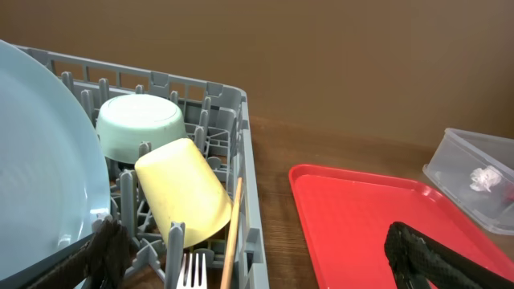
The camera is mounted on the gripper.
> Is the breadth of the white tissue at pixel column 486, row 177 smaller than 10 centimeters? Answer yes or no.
Yes.
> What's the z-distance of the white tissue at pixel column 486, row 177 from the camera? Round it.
Around 0.44 meters.
